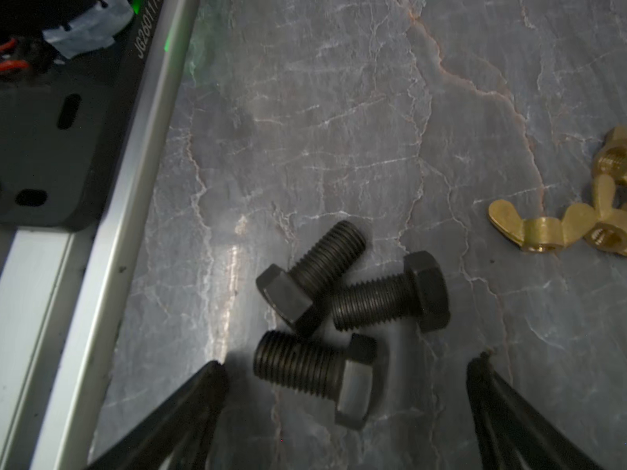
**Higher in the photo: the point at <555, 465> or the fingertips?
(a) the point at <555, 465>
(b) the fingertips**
b

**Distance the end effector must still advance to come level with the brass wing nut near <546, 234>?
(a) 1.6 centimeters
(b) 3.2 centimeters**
b

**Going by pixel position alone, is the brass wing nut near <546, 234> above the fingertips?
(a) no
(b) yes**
b

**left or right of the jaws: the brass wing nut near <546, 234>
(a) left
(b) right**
b

